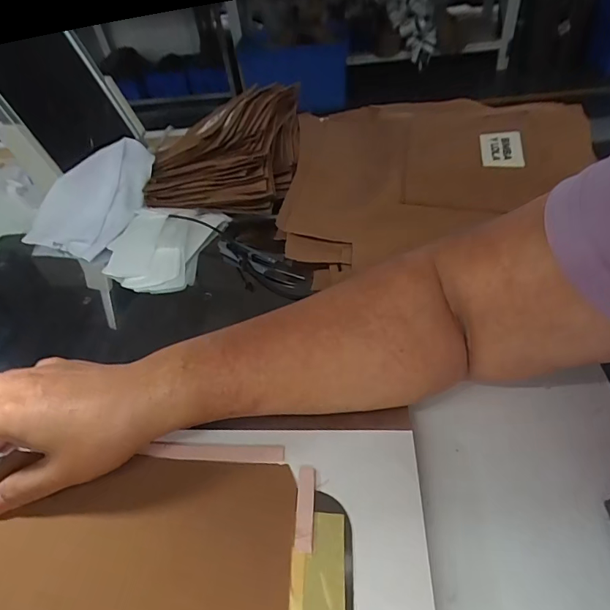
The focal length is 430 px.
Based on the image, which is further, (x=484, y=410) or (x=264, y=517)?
(x=484, y=410)

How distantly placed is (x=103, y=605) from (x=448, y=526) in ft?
0.652

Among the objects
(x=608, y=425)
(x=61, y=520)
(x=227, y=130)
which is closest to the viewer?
(x=61, y=520)

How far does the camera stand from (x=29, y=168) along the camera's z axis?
1.561 ft

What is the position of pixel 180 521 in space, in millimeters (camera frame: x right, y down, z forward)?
(-74, 129, 257)

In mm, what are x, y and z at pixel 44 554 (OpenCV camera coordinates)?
(-151, 145, 250)

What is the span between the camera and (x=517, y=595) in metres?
0.235

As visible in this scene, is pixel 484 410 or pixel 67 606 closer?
pixel 67 606

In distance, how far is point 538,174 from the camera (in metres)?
0.481

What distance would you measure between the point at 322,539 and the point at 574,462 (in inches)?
6.76

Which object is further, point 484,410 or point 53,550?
point 484,410

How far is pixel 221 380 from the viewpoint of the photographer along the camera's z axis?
0.850 ft

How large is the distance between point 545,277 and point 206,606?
25.3 cm

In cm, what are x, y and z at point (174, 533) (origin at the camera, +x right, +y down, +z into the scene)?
(-7.7, 13.4, 25.3)

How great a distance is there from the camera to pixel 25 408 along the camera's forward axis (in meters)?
0.244

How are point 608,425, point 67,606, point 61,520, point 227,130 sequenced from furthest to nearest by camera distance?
point 227,130 → point 608,425 → point 61,520 → point 67,606

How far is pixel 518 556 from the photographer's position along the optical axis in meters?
0.247

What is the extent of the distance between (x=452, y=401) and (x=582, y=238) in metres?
0.152

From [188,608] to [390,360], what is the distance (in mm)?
176

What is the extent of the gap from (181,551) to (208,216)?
0.346m

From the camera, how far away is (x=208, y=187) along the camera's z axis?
0.475m

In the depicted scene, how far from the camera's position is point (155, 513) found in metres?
0.262

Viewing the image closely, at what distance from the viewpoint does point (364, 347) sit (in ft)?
0.890
